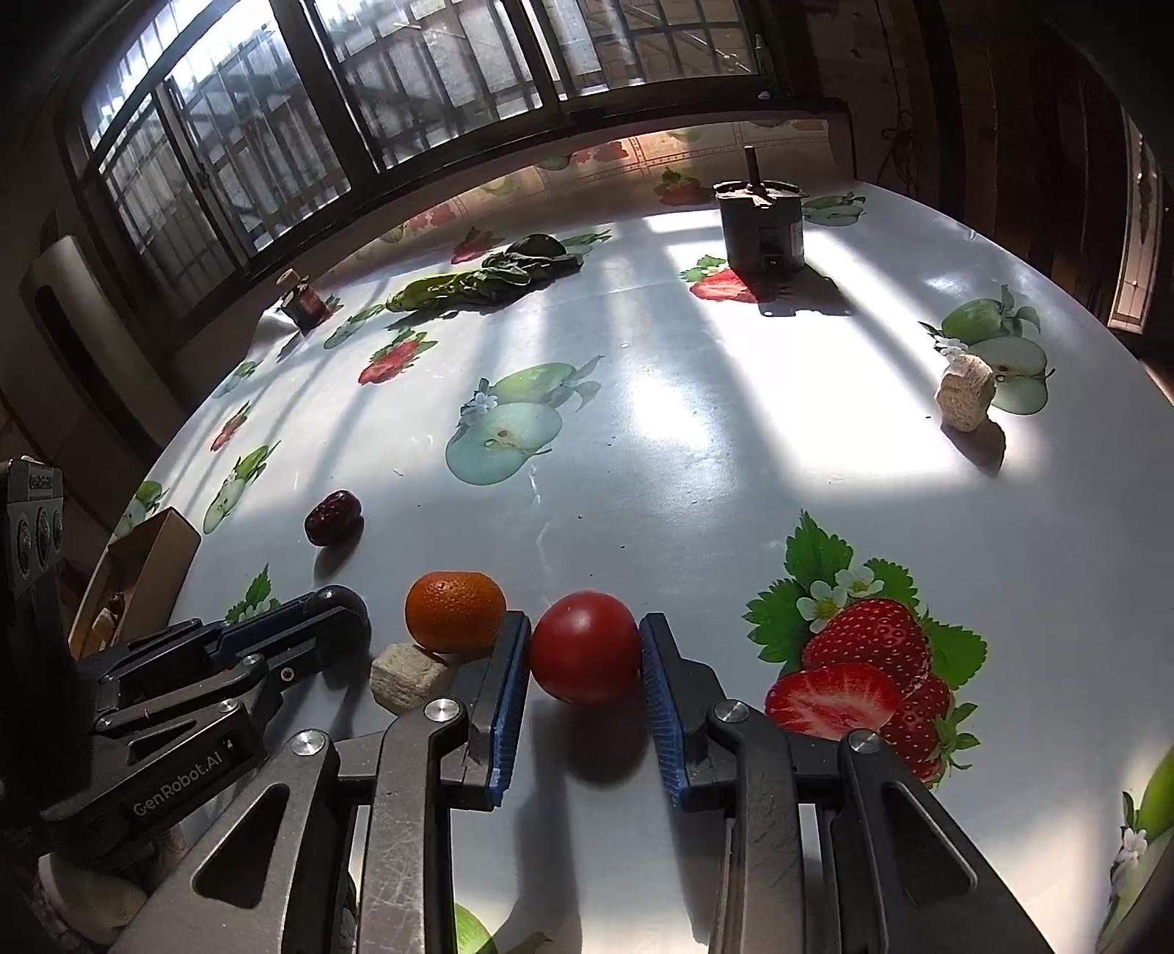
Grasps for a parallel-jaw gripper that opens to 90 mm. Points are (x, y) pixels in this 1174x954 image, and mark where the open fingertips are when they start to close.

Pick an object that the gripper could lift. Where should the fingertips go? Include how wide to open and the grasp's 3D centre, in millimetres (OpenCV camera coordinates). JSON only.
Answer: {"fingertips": [[304, 561], [379, 495]], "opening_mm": 53, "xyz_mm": [-118, 11, 201]}

